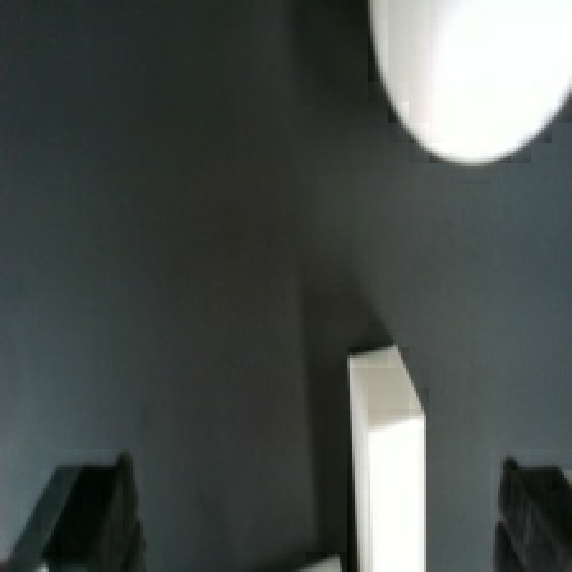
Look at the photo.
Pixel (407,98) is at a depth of 11.1 centimetres.
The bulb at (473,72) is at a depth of 9.9 centimetres.
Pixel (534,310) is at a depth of 17.3 centimetres.
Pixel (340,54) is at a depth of 14.4 centimetres.
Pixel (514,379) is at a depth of 18.0 centimetres.
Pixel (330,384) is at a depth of 17.2 centimetres.
